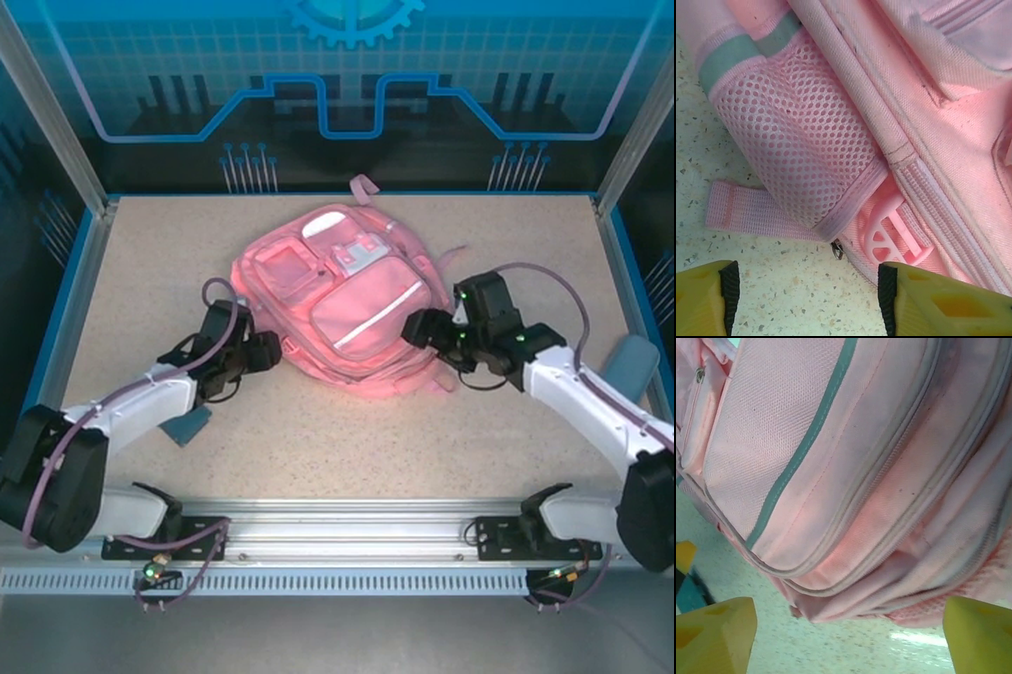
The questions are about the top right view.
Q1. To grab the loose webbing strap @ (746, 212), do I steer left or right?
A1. Left

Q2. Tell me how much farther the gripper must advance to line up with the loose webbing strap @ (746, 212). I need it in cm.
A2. Around 6.1 centimeters

